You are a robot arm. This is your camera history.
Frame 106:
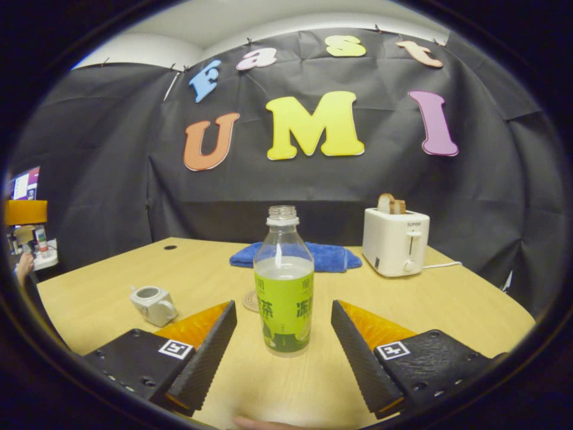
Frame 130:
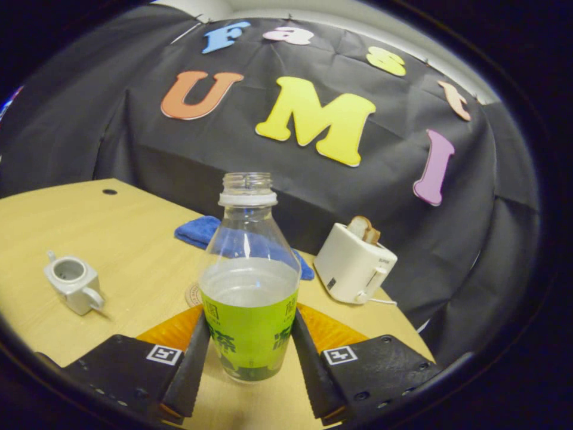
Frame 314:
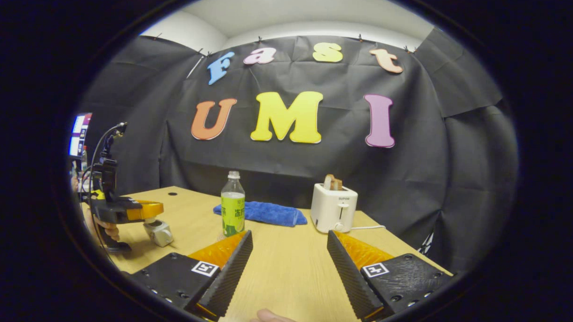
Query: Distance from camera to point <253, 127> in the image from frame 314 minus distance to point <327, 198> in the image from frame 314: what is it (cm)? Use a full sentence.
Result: Behind point <327, 198> in the image from frame 314, at a greater camera distance, sits point <253, 127> in the image from frame 314, by 34.6 centimeters.
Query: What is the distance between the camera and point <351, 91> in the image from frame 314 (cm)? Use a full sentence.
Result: By my estimate, point <351, 91> in the image from frame 314 is 67.3 centimeters from the camera.
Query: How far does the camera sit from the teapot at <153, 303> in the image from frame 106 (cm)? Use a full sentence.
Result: The teapot at <153, 303> in the image from frame 106 sits 19.5 centimeters from the camera.
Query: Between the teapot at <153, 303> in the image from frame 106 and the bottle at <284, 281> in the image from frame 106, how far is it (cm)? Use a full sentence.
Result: The segment joining the bottle at <284, 281> in the image from frame 106 and the teapot at <153, 303> in the image from frame 106 has a length of 19.6 centimeters.
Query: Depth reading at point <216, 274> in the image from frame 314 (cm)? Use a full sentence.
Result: The picture puts point <216, 274> in the image from frame 314 at a depth of 5.5 centimeters.
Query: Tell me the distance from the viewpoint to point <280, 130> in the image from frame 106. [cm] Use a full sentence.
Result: Point <280, 130> in the image from frame 106 appears at a camera distance of 71.2 centimeters.
